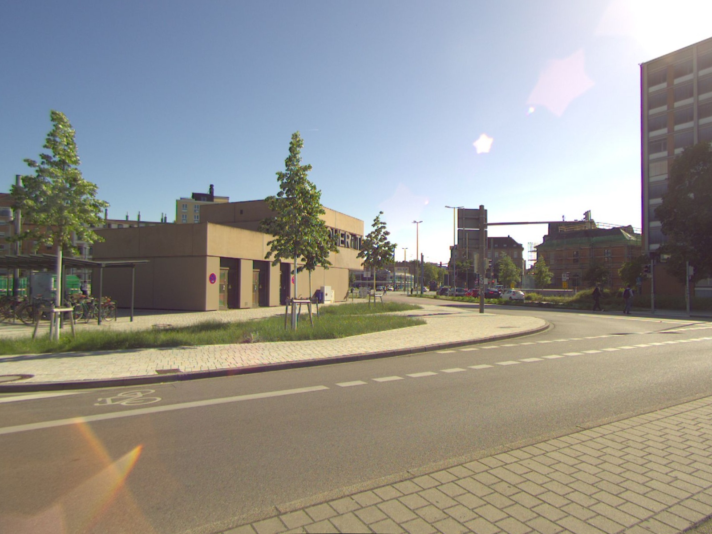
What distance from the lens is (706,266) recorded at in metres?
47.7

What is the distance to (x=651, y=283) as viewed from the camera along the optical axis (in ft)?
205

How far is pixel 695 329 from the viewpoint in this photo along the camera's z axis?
14312 mm

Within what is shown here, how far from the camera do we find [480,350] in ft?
31.7

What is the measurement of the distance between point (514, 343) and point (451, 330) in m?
2.52

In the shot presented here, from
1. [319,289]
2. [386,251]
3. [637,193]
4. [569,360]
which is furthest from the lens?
[637,193]

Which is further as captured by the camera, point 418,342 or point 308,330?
point 308,330

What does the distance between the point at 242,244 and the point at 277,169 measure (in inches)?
511

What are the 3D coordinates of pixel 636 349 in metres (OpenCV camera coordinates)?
(6.13, 1.74, 9.75)

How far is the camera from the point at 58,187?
35.7 feet

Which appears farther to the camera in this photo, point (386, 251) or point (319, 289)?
point (319, 289)

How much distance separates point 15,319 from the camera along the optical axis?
55.8 feet

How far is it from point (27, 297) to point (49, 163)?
10.6 meters

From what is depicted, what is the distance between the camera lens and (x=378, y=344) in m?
9.90

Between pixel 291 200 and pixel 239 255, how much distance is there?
42.6 ft

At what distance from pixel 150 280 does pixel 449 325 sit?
17.6 meters

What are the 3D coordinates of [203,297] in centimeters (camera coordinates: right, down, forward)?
(-809, 154, 2294)

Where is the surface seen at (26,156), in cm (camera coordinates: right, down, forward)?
(-823, -265, 1074)

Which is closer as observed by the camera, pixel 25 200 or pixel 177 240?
pixel 25 200

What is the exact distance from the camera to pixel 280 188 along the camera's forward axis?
535 inches

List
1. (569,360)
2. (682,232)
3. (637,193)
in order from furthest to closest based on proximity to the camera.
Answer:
(637,193)
(682,232)
(569,360)

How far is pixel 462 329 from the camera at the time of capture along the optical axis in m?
13.1

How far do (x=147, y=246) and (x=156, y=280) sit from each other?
1.97m
